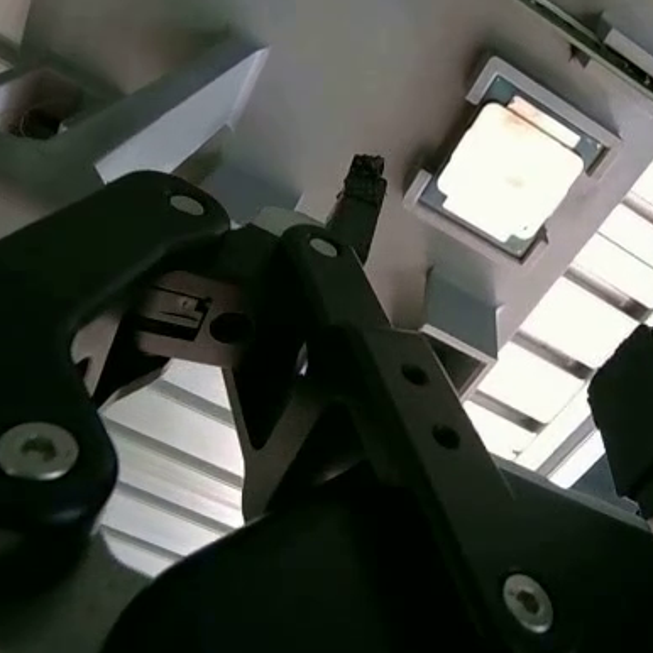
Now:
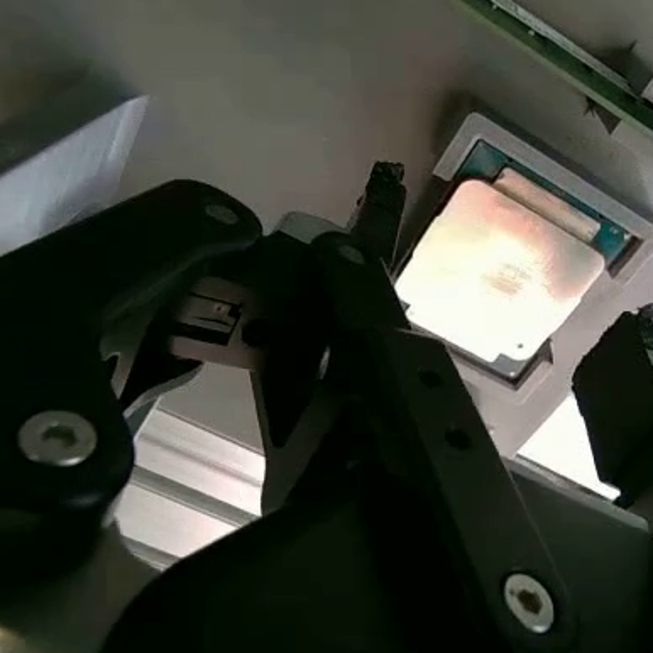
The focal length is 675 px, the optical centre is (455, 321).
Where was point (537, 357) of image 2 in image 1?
[536, 238]
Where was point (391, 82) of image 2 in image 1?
[437, 37]
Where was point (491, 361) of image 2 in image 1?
[504, 241]
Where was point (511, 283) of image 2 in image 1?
[518, 179]
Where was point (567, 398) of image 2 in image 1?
[559, 280]
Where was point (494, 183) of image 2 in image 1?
[507, 106]
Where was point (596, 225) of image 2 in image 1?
[577, 137]
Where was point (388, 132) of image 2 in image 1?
[434, 73]
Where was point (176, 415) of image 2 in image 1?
hidden
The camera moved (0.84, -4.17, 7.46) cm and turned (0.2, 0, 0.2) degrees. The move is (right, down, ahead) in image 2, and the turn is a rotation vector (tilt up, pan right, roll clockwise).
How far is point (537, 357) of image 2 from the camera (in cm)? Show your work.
Match in image 1: (536, 238)
Lens distortion: small
With the camera's turn undone = (536, 238) rotated by (-0.2, 0, -0.2) degrees = (536, 240)
Shift in y = 240 − 357 = -117 px
Pixels from centre = 240 − 321 = -81 px
Depth = (focal length × move down − pixels from centre × move ahead) ÷ shift = (675 × (-4.17) − (-81) × 7.46) ÷ (-117) = (-2814.75 − (-604.26)) ÷ (-117) = -2210.49 ÷ (-117) = 18.9 cm
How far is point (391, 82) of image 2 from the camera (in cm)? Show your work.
Match in image 1: (437, 37)
Lens distortion: small
With the camera's turn undone = (437, 37) rotated by (-0.2, 0, -0.2) degrees = (436, 40)
Shift in x = 436 − 391 = 45 px
Pixels from centre = 436 − 455 = -19 px
Depth = (focal length × move right − pixels from centre × move ahead) ÷ shift = (675 × 0.84 − (-19) × 7.46) ÷ 45 = (567 − (-141.74)) ÷ 45 = 708.74 ÷ 45 = 15.7 cm
